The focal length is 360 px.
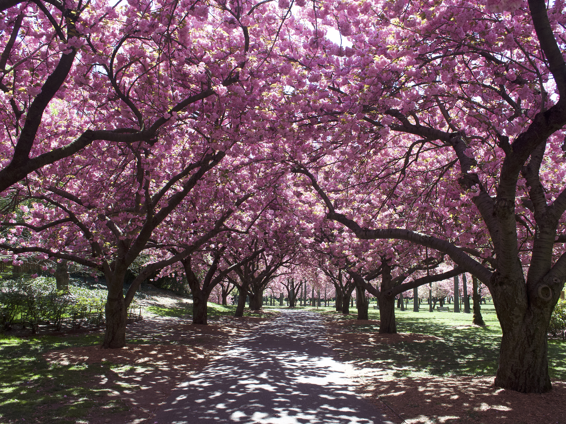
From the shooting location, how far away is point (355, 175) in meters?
10.8

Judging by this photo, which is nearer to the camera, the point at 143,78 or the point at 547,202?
the point at 143,78

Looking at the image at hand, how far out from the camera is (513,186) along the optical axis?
5.49 meters

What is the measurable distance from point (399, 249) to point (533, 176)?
6318 millimetres

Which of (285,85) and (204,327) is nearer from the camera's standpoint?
(285,85)

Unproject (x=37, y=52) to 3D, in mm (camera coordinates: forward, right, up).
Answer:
(6625, -4496, 2924)

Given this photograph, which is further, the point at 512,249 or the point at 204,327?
the point at 204,327

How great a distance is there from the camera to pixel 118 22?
6653mm

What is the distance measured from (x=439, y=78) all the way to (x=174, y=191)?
8.60 metres

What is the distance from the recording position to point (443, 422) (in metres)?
4.54

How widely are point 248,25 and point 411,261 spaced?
10.4m

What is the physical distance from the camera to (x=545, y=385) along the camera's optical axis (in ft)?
18.2

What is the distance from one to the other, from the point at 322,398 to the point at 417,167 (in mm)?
7870

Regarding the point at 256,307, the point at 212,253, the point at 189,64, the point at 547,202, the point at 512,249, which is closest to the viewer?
the point at 512,249

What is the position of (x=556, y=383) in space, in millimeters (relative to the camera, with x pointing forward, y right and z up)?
(6236, 4774, -3000)

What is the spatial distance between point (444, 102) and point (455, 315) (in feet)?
107

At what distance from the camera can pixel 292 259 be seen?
91.6 ft

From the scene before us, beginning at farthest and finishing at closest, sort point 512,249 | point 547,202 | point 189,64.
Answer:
point 547,202
point 189,64
point 512,249

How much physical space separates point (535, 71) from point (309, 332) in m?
14.0

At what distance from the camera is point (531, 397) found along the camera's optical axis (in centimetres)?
527

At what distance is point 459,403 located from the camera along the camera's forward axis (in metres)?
5.23

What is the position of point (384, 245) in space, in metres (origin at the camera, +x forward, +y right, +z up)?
(11.23, 3.18, -1.06)

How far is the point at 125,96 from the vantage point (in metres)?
6.11
